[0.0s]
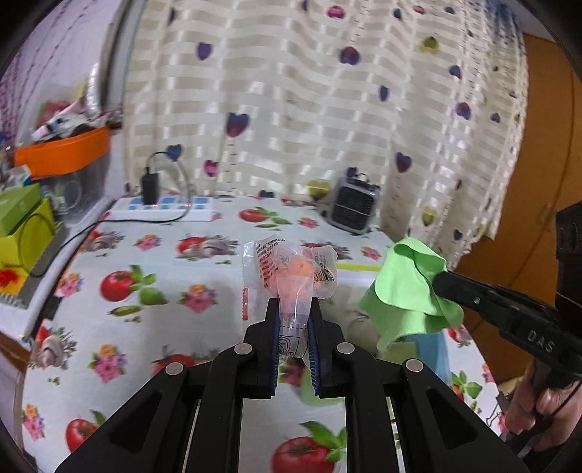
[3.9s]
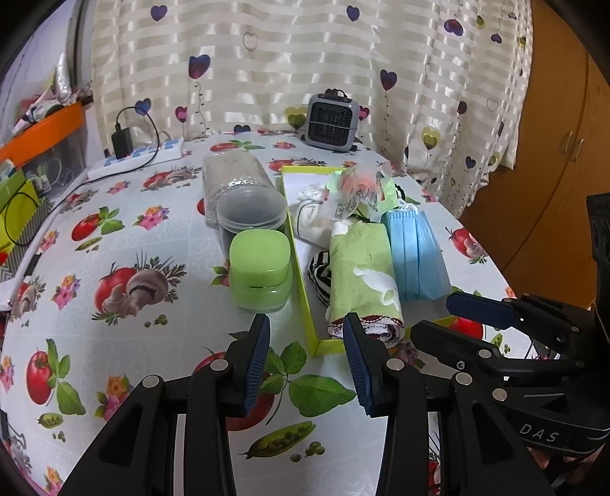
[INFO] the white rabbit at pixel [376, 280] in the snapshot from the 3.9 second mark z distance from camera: 16.3 cm
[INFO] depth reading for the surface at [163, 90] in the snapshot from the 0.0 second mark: 36.4 cm
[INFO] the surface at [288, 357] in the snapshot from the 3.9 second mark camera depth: 18.2 cm
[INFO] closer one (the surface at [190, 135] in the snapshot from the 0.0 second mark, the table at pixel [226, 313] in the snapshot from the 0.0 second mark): the table at pixel [226, 313] in the snapshot from the 0.0 second mark
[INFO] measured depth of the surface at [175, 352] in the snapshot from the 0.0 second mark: 22.7 cm
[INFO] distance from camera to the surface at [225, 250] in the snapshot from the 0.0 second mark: 40.9 cm
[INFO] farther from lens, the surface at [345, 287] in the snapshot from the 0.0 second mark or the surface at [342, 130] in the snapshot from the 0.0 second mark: the surface at [342, 130] in the snapshot from the 0.0 second mark
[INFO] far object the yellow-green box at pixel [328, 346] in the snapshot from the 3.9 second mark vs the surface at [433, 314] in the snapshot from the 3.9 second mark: the surface at [433, 314] in the snapshot from the 3.9 second mark
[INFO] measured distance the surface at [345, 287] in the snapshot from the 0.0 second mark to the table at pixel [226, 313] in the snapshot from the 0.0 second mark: 20.8 cm
